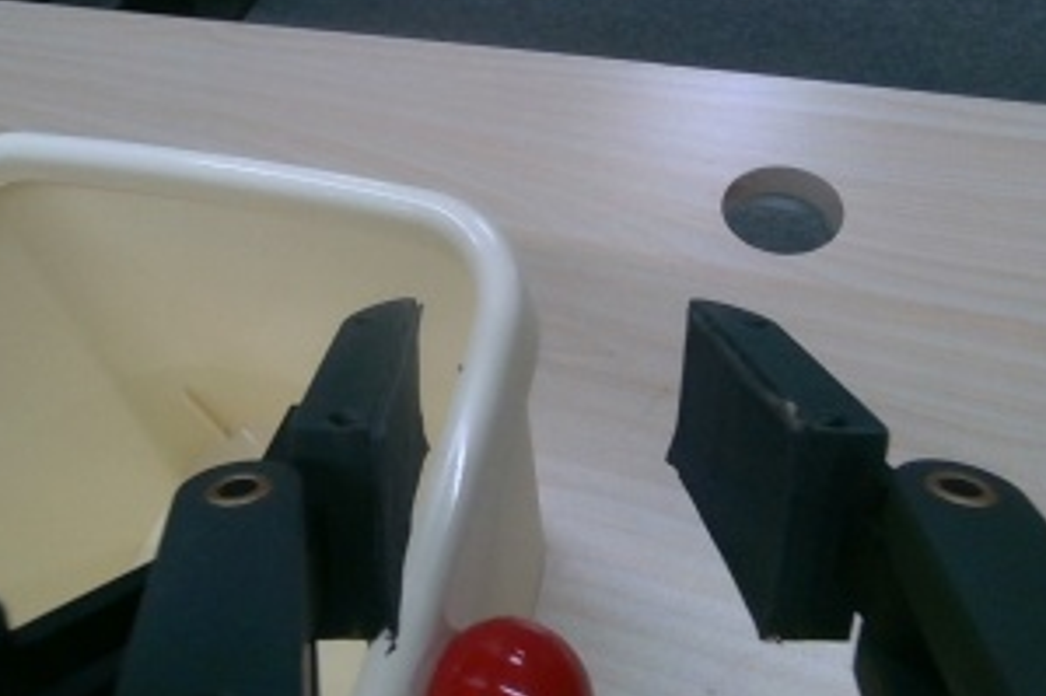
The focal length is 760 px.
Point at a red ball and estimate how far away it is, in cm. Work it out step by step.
Location: (512, 683)
Opposite edges: (435, 671), (585, 671)
Span in pixels = 585 - 435 = 150 px
Real span ≈ 2.1 cm
Distance from the camera = focal length × real span / span in pixels = 760 × 2.1 / 150 = 10.6 cm
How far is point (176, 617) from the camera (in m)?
0.05
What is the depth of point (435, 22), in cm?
146.2
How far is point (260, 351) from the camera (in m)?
0.23
